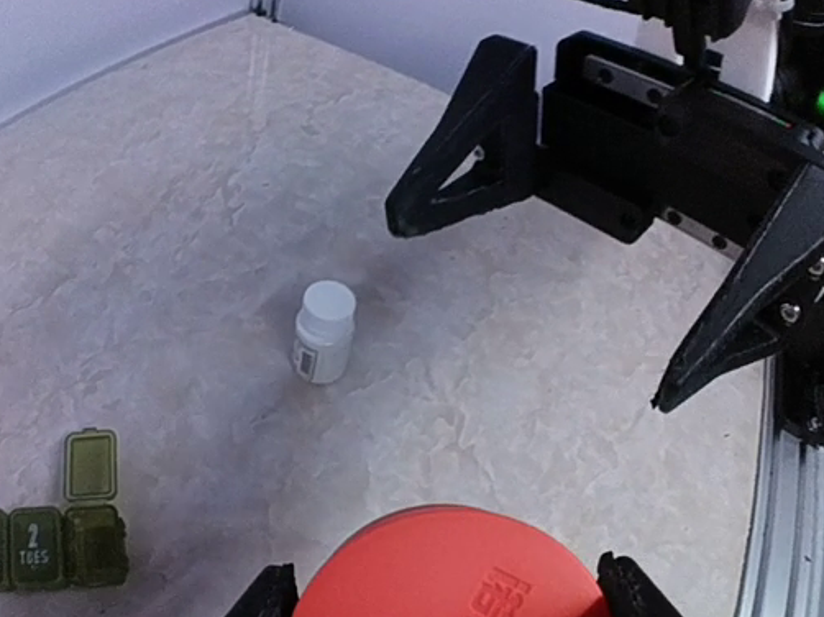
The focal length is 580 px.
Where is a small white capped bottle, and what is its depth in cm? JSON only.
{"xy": [324, 332], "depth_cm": 30.8}
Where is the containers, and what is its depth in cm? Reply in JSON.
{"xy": [36, 542], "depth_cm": 20.9}
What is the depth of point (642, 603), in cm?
7.4
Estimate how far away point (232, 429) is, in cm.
30.6
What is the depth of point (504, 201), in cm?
20.9
